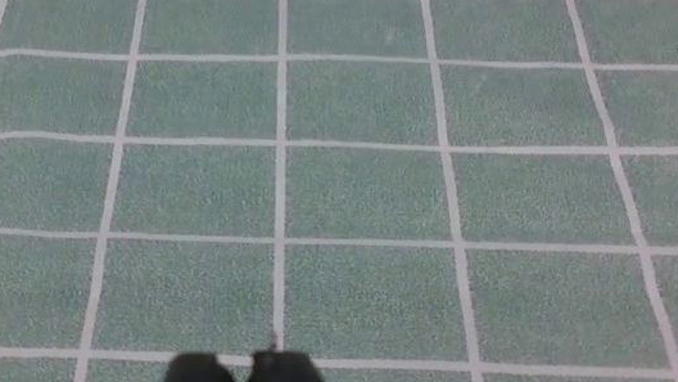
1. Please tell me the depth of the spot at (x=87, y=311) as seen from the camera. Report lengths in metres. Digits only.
0.275
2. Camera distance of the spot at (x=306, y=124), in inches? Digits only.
13.0
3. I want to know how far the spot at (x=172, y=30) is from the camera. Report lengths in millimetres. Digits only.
358
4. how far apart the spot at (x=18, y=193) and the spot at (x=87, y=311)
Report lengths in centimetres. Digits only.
4.6
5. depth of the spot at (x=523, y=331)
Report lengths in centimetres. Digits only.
28.0
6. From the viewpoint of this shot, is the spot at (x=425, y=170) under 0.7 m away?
Yes.
